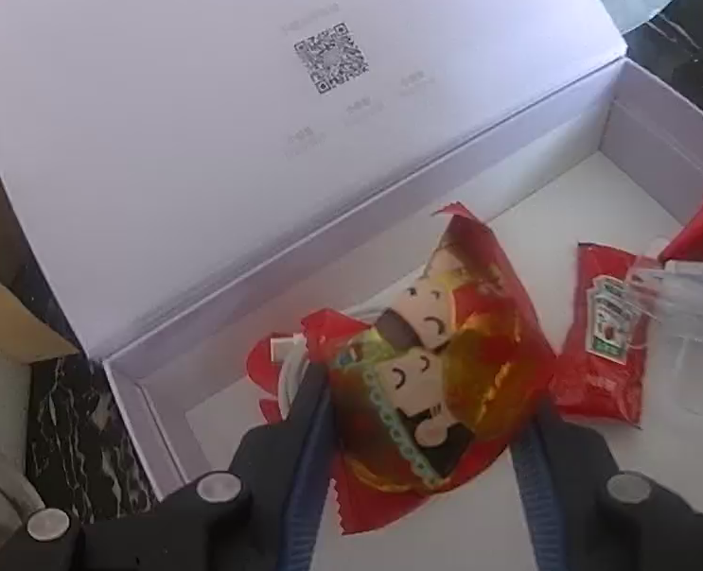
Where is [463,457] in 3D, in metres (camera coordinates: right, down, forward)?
(0.019, 0.030, 0.096)

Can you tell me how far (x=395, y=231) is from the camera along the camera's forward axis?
0.654 feet

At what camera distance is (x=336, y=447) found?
0.11 m

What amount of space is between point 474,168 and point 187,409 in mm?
138

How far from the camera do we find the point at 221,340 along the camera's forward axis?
0.625 feet

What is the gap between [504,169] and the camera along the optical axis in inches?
8.24

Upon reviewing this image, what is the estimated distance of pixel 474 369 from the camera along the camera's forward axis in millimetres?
95

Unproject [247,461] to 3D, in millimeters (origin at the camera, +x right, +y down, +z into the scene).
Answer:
(-17, 29, 91)

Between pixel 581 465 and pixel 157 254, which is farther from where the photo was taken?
pixel 157 254

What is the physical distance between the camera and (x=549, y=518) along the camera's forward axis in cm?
8.0

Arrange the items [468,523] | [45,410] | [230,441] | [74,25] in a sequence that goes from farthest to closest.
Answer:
[45,410] → [230,441] → [468,523] → [74,25]

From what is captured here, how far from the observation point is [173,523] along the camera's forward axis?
75 millimetres

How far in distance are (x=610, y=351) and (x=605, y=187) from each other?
0.08m

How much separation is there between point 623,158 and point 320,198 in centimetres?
14.1

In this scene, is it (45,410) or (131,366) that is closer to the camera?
(131,366)

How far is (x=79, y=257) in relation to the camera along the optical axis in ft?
0.53

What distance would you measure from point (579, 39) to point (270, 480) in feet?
0.62

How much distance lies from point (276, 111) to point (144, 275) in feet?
0.21

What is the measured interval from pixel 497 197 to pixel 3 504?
21.3 cm

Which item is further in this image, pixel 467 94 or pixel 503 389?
pixel 467 94

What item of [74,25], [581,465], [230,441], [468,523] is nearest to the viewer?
[581,465]

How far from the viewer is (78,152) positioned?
16.1cm

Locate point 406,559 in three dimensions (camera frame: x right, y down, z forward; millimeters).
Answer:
(16, 91, 177)
